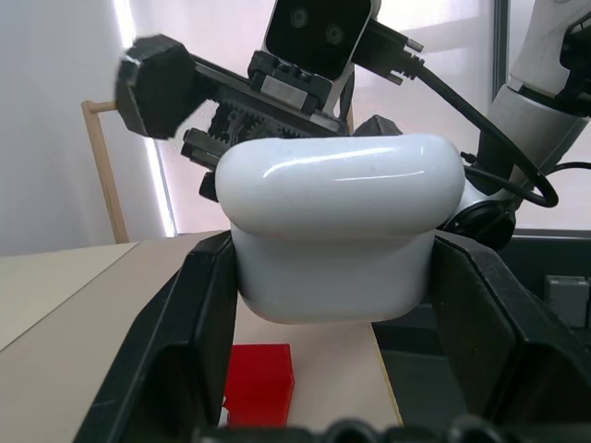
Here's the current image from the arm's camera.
> I'm trying to figure out how much farther back the spot at pixel x=549, y=84 is than the spot at pixel x=356, y=319. Any idea, in centimetres? Tell me briefly.
Roughly 16 centimeters.
> The spot at pixel x=273, y=408 and the spot at pixel x=90, y=273: which one is nearer to the camera? Answer in a sentence.
The spot at pixel x=273, y=408 is in front.
> What depth does the camera see the spot at pixel x=259, y=175 at, in centimetres? Answer in a sentence.
That's 7 centimeters.
> Please report the distance between the lens and the spot at pixel x=546, y=92. In centimetres, please. Tell me briefly.
Looks like 26 centimeters.
